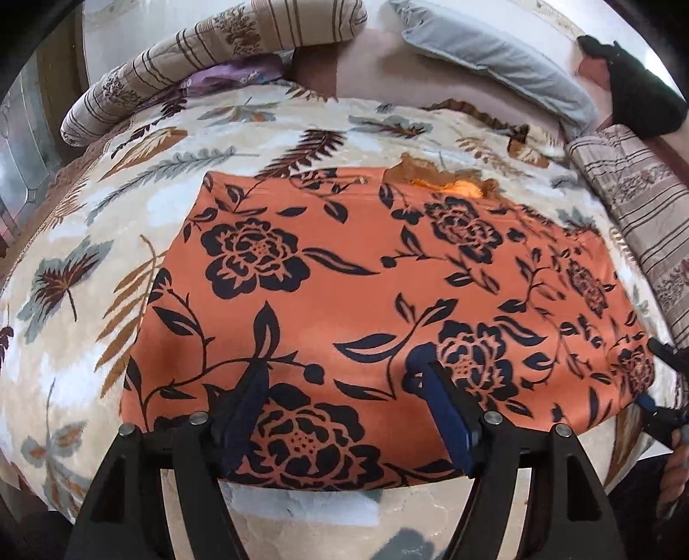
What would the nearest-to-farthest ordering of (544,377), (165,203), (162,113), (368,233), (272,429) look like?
(272,429) → (544,377) → (368,233) → (165,203) → (162,113)

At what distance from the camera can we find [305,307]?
5.76 inches

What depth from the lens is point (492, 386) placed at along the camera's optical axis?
5.05 inches

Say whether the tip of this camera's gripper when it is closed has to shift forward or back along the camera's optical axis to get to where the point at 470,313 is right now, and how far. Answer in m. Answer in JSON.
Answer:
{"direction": "forward", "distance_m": 0.023}

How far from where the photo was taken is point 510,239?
210 mm

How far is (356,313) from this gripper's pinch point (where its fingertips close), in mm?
30

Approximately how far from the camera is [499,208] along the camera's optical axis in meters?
0.23

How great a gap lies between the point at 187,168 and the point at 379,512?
385mm

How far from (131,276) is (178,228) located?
6.4 centimetres

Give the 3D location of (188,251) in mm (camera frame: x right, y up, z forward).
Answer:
(-104, 30, 154)

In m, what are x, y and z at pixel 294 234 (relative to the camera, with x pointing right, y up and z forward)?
(-0.035, 0.044, 0.183)

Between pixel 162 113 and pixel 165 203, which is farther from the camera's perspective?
pixel 162 113

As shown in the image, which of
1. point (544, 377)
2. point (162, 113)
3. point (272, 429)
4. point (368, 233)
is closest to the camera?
point (272, 429)

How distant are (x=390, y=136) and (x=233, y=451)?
427 mm

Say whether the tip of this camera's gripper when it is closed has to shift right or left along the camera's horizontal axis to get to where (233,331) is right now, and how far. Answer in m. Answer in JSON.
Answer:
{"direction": "left", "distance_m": 0.059}

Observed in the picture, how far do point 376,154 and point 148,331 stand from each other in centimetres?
31.7

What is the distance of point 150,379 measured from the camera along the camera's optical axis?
106 mm

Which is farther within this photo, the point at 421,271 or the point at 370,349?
the point at 421,271

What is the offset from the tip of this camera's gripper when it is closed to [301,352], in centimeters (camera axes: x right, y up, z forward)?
(-2.1, 0.6, 0.1)

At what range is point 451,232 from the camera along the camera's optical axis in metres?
0.20

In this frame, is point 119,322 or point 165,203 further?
point 165,203

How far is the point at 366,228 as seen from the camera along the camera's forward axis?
194 millimetres

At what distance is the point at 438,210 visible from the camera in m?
0.21

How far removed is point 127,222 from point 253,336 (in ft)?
0.72

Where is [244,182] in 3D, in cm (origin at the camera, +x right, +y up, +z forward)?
(-8.6, 9.9, 20.4)

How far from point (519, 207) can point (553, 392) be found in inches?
9.42

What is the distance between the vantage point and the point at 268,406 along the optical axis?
11.5cm
